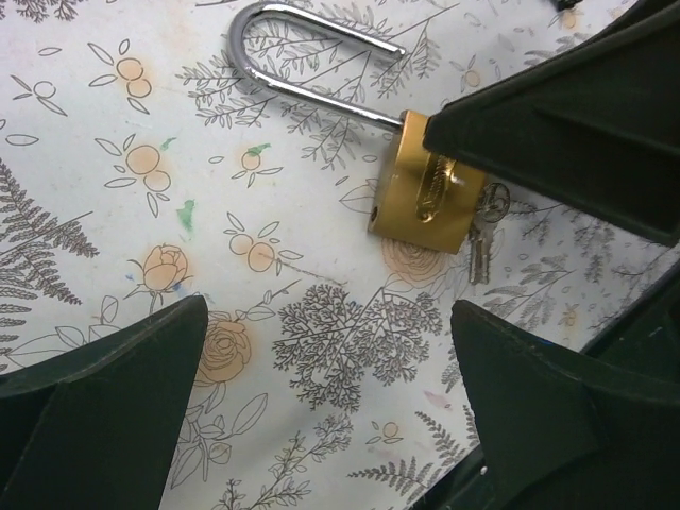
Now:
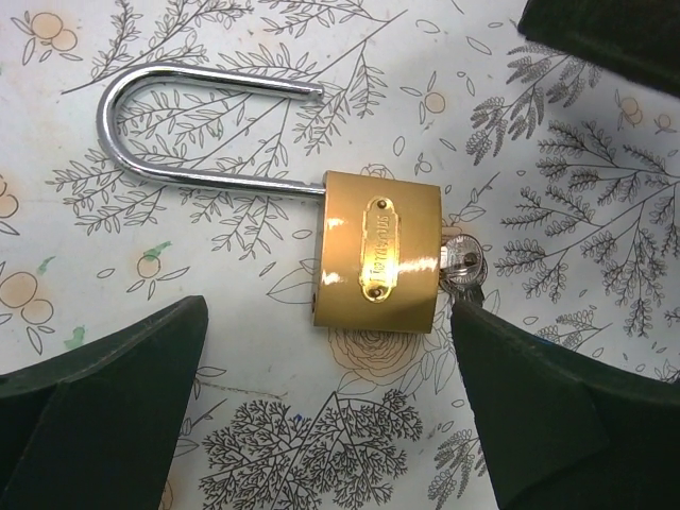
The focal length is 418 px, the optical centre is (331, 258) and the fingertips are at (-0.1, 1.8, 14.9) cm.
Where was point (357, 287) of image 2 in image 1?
[412, 209]
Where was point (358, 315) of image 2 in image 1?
[408, 230]
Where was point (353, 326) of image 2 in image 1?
[401, 238]
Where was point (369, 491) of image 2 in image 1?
[400, 370]
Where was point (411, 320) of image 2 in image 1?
[445, 242]
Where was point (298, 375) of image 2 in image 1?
[356, 269]
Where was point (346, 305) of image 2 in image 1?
[401, 221]
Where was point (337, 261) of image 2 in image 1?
[401, 186]
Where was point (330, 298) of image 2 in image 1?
[390, 213]
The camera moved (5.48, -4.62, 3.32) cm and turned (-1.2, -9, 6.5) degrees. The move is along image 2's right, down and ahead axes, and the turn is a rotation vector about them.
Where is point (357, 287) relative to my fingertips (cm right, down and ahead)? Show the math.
In image 1: (412, 209)
Lens distortion: small
Corrected for the turn = (412, 209) rotated by (1.2, 9, -6.5) degrees = (476, 185)
Shift in x = 476 - 357 = 119 px
Pixels from centre = 476 - 331 = 145 px
Depth = (focal length * move right - pixels from centre * move ahead) / shift = (418 * 5.48 - 145 * 3.32) / 119 = (2290.64 - 481.4) / 119 = 1809.24 / 119 = 15.2 cm
Right of the camera = (x - centre x) * depth / focal length = (357 - 331) * 15.2 / 418 = 0.9 cm
Down from the camera = (y - centre y) * depth / focal length = (287 - 258) * 15.2 / 418 = 1.1 cm
From the fingertips = (right, down, depth) - fingertips = (0.9, 1.1, 15.2) - (-0.1, 1.8, 14.9) = (1.0, -0.7, 0.3) cm
Would the fingertips close on that exact spot? maybe
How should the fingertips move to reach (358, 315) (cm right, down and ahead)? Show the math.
In image 1: (408, 230)
Lens distortion: small
Corrected for the turn = (408, 230) rotated by (1.2, 9, -6.5) degrees = (474, 207)
Shift in x = 474 - 358 = 116 px
Pixels from centre = 474 - 331 = 143 px
Depth = (focal length * move right - pixels from centre * move ahead) / shift = (418 * 5.48 - 143 * 3.32) / 116 = (2290.64 - 474.76) / 116 = 1815.88 / 116 = 15.7 cm
Right of the camera = (x - centre x) * depth / focal length = (358 - 331) * 15.7 / 418 = 1.0 cm
Down from the camera = (y - centre y) * depth / focal length = (315 - 258) * 15.7 / 418 = 2.1 cm
From the fingertips = (right, down, depth) - fingertips = (1.0, 2.1, 15.7) - (-0.1, 1.8, 14.9) = (1.1, 0.3, 0.8) cm
Would the fingertips close on that exact spot? yes
